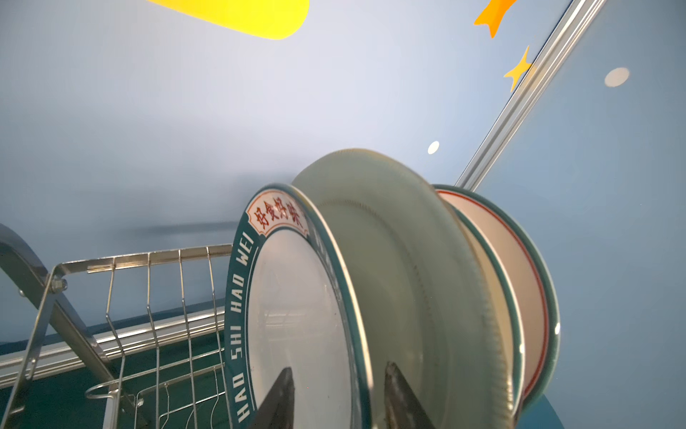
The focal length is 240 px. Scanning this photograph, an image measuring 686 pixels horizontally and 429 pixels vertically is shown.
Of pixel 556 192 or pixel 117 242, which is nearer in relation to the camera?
pixel 117 242

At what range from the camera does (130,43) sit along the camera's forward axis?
19.9 cm

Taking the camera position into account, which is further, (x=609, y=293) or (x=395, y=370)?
(x=609, y=293)

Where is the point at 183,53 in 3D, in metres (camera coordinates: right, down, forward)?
(-0.140, -0.152, 0.216)

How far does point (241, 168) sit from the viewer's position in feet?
1.026

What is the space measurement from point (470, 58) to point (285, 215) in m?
0.394

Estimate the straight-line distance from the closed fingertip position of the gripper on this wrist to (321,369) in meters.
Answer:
0.049

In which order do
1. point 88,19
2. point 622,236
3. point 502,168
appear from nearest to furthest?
1. point 88,19
2. point 622,236
3. point 502,168

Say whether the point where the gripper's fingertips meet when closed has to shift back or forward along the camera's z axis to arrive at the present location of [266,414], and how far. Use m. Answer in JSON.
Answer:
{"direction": "back", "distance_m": 0.027}

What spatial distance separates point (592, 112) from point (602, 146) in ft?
0.185

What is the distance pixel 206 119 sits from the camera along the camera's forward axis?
259 mm

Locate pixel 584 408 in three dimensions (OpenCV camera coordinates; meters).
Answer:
(0.459, 0.304, 0.442)

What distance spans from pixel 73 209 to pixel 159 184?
83 mm

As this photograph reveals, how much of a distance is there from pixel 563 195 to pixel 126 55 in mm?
642

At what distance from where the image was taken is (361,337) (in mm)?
75

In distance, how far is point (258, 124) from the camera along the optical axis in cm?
28.7

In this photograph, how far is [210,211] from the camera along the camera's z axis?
333mm

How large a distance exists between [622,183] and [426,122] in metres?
0.320

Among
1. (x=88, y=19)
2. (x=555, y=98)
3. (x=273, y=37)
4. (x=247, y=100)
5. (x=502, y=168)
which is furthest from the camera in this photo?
(x=502, y=168)

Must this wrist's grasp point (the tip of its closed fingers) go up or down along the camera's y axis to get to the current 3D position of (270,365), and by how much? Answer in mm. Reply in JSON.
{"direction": "down", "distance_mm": 44}

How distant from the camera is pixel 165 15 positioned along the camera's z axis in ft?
0.648

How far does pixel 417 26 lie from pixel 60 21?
33.2 centimetres

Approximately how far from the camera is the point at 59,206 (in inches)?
9.75

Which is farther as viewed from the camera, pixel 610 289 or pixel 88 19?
pixel 610 289

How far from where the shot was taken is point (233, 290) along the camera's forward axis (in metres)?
0.203

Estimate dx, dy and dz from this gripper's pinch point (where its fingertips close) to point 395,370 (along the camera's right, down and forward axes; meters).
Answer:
(0.021, -0.004, -0.008)

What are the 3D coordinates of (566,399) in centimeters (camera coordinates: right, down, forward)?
(44.4, 30.1, 46.2)
